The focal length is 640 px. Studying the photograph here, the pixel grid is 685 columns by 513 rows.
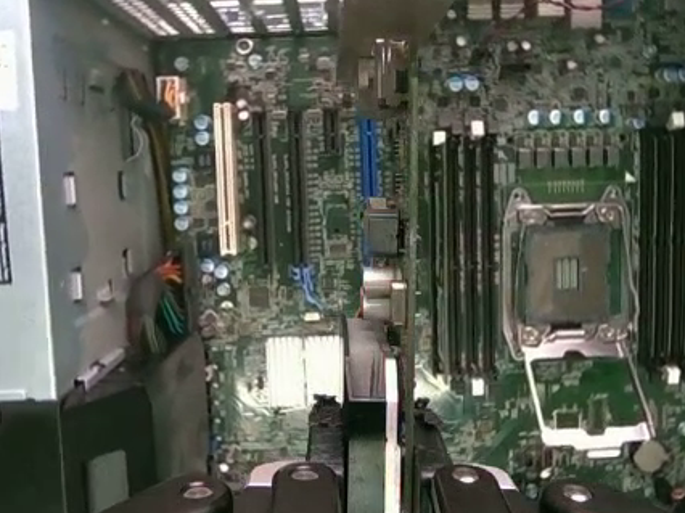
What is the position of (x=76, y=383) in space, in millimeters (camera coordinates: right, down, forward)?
(-104, 50, 250)

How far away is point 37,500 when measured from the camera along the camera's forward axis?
0.24 m

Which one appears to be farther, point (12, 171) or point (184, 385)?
point (184, 385)

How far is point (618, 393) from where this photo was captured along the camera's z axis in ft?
1.27

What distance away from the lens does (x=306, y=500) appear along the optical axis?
9.8 cm

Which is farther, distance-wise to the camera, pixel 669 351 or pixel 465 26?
pixel 669 351

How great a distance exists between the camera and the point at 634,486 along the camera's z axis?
0.39 metres

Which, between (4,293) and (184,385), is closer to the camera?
(4,293)

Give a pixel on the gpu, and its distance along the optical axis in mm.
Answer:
(369, 478), 130 mm

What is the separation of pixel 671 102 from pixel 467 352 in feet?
0.62

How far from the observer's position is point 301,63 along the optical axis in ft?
1.18

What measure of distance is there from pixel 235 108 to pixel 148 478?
0.20m

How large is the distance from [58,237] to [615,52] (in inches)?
12.30

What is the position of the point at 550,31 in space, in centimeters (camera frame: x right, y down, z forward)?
(12.0, -12.9, 35.7)

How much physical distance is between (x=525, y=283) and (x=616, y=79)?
0.13 metres

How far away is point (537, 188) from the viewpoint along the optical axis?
370mm

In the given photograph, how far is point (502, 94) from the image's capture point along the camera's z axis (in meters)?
0.36

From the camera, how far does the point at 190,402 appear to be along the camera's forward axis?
32.4cm
